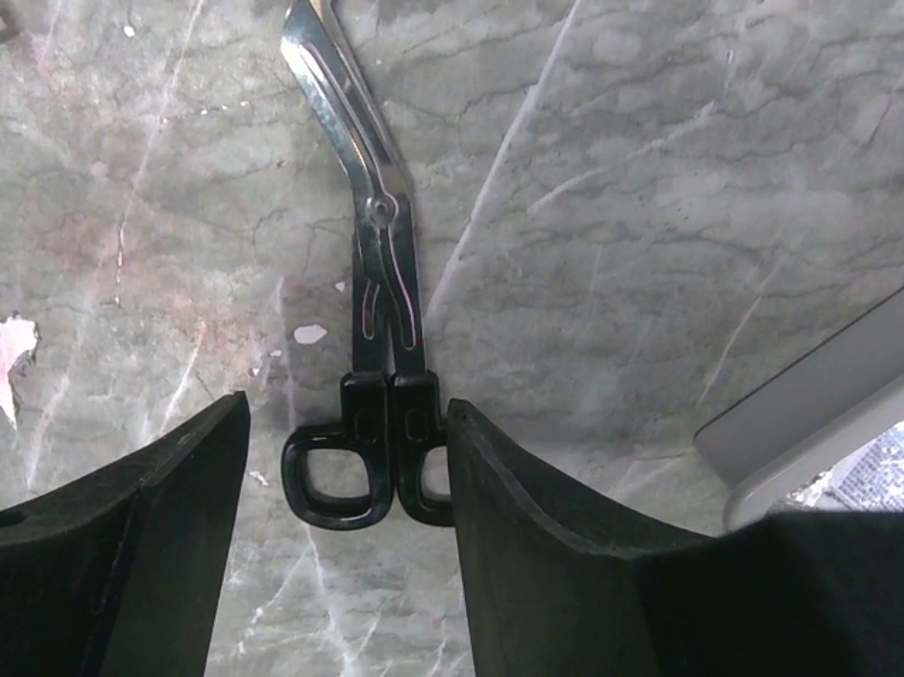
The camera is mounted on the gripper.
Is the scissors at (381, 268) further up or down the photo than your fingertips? up
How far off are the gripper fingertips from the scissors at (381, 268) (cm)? 3.6 cm
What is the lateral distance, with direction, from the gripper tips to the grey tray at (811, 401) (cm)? 11.1 cm to the right
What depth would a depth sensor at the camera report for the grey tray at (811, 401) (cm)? 14.4 cm
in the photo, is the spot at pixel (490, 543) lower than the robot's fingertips yes
